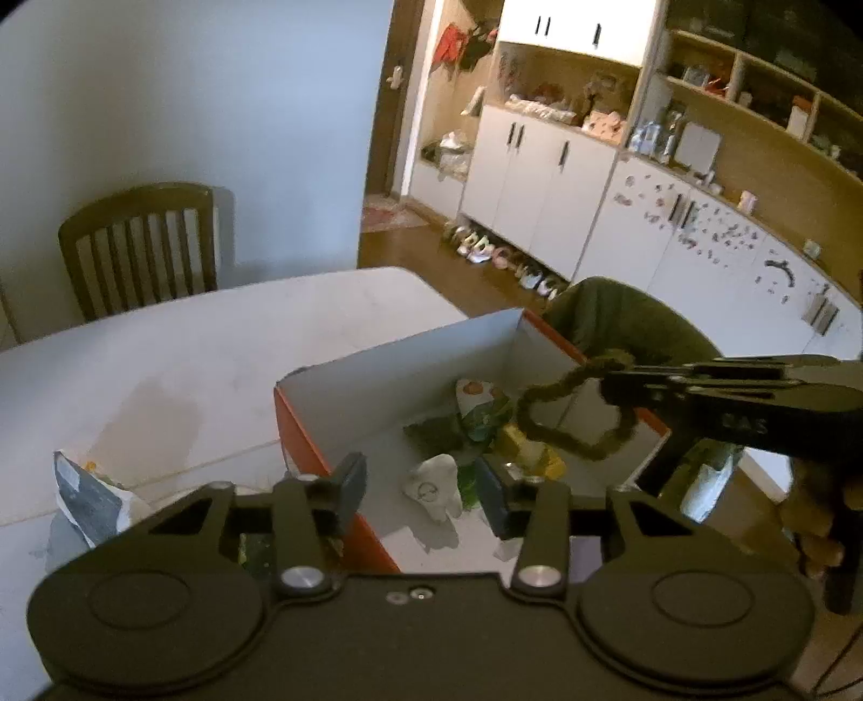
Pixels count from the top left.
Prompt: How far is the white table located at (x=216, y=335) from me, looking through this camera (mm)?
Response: 470 millimeters

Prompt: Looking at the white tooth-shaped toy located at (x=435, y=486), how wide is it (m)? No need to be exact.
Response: 0.05 meters

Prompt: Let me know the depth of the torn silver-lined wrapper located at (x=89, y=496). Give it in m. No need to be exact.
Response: 0.23 meters

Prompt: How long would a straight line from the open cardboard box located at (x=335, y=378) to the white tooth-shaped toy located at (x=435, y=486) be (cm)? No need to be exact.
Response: 12 centimeters

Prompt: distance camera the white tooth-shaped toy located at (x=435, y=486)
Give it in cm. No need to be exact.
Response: 33 centimeters

